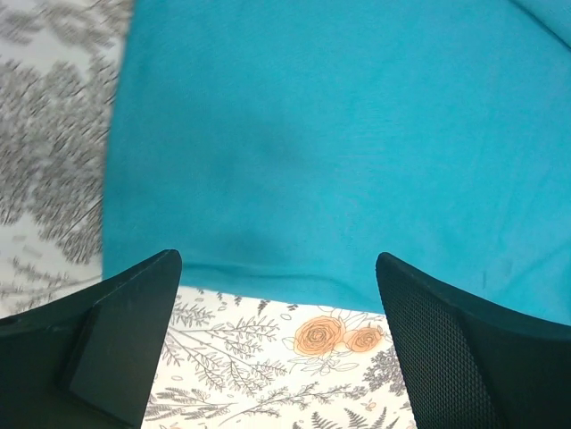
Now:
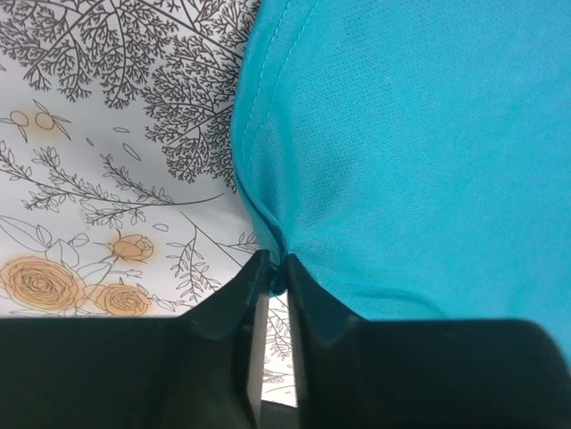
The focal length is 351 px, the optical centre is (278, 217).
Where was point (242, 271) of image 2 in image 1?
on the gripper
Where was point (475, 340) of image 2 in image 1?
on the gripper
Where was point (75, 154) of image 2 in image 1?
out of view
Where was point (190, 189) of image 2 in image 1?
[88, 268]
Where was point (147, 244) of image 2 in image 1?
hidden
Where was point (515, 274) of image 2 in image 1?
hidden
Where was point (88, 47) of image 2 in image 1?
out of view
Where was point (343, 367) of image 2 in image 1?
on the gripper
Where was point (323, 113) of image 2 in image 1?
[169, 192]
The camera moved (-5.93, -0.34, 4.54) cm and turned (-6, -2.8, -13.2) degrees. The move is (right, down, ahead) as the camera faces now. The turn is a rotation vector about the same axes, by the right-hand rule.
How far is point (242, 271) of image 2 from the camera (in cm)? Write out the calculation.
Match in image 1: it moves with the camera, so can't triangulate
Depth ≈ 11.8 cm
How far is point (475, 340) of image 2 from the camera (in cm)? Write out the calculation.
Match in image 1: it moves with the camera, so can't triangulate
Depth ≈ 3.3 cm
